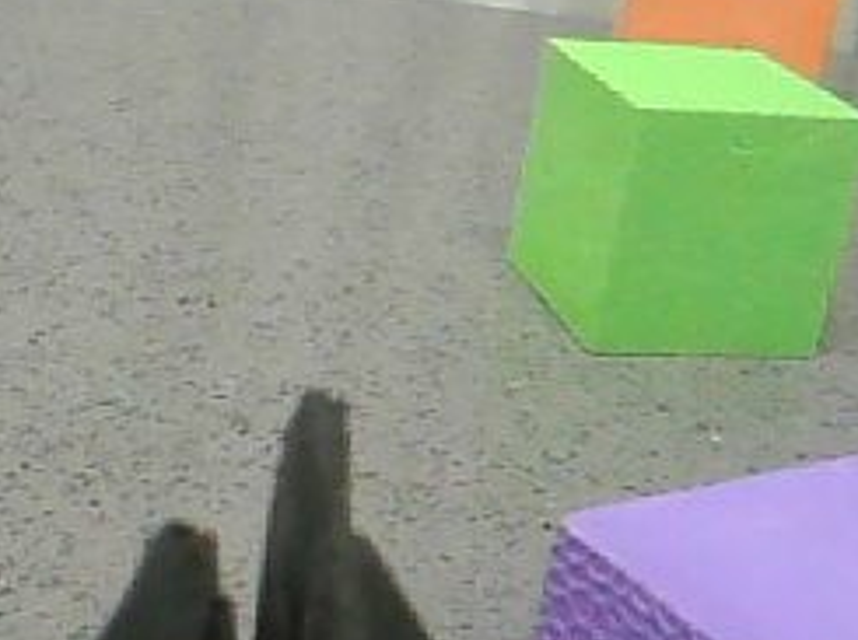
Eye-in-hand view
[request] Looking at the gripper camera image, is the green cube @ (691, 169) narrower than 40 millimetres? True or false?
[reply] False
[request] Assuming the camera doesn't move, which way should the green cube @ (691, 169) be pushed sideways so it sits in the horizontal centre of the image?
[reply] Left
